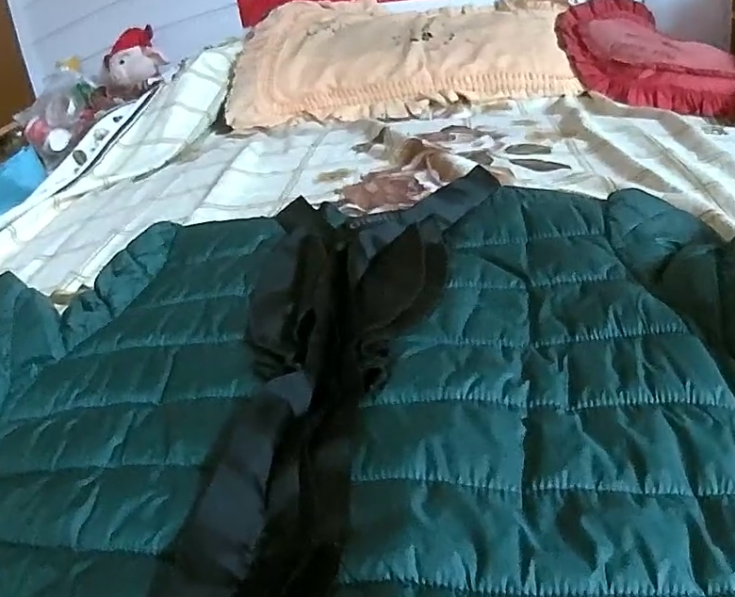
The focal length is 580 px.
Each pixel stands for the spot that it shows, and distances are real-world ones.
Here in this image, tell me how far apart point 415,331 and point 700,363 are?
146mm

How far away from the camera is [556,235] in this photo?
0.366m

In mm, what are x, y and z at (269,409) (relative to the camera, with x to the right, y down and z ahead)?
(-44, 48, 256)

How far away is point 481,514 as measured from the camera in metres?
0.194

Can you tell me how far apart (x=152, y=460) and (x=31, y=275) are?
0.489 meters

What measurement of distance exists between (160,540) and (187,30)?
1420mm

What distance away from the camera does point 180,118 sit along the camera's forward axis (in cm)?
107.3

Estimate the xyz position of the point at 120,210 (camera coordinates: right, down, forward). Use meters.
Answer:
(-0.324, -0.135, 0.724)

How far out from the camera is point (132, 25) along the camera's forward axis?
1314mm

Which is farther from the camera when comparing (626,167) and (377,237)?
(626,167)

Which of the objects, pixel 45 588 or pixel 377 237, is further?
pixel 377 237

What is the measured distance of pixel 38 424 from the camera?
0.992ft

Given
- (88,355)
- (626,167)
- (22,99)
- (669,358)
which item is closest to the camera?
(669,358)

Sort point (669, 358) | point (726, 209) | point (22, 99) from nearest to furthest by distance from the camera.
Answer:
1. point (669, 358)
2. point (726, 209)
3. point (22, 99)

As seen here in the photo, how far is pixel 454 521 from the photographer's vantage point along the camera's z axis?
193mm

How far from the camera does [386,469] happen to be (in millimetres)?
222

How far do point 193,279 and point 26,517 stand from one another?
20.4 cm

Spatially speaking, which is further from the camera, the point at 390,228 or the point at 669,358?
the point at 390,228

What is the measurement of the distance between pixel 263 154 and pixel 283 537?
63.2 cm

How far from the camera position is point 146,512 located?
22.2cm

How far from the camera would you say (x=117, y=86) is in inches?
49.93

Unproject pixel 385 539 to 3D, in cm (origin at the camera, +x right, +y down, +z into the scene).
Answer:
(0.6, 8.4, 19.1)

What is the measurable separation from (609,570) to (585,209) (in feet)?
0.884
